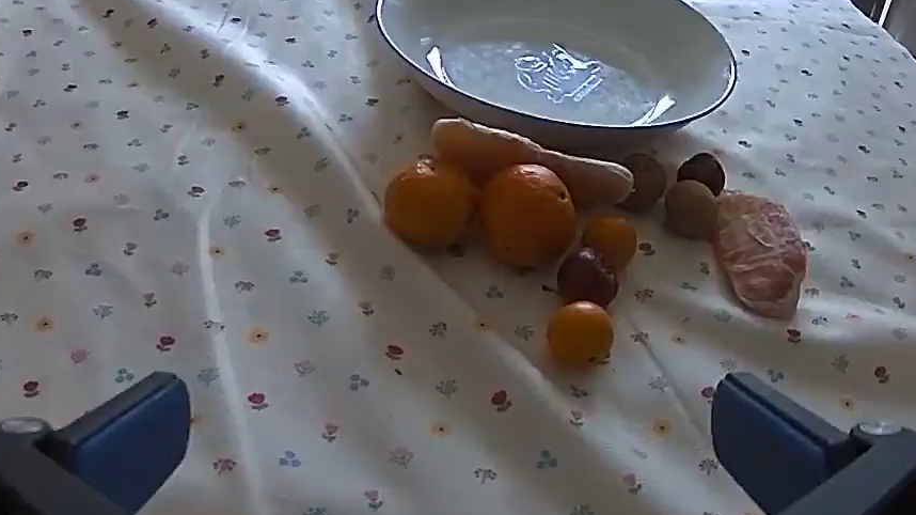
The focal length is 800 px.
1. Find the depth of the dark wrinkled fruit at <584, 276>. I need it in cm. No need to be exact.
Roughly 32 centimetres.
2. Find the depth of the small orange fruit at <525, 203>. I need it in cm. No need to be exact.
Roughly 33 centimetres.
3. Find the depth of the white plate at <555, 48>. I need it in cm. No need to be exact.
Roughly 49 centimetres.
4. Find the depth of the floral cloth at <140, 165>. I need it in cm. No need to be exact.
Roughly 36 centimetres.
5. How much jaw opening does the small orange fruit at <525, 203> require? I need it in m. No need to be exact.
Roughly 0.04 metres.
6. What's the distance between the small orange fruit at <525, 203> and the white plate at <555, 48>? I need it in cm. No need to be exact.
Roughly 19 centimetres.
